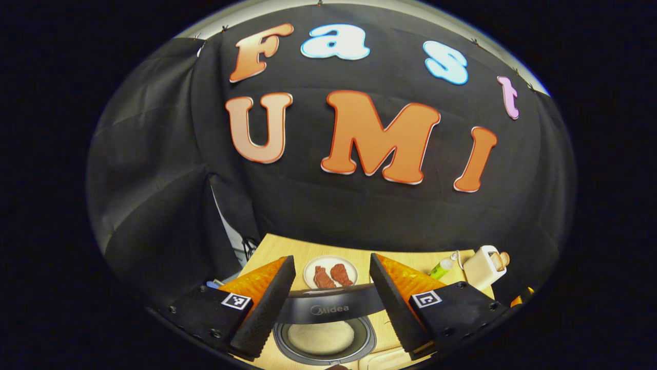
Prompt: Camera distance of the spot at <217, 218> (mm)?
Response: 878 mm

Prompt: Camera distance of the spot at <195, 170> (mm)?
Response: 644 mm

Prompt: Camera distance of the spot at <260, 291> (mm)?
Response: 80 mm

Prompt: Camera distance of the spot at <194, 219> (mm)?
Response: 667 mm

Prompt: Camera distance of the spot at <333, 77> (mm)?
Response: 415 mm

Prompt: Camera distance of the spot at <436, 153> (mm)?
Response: 452 mm

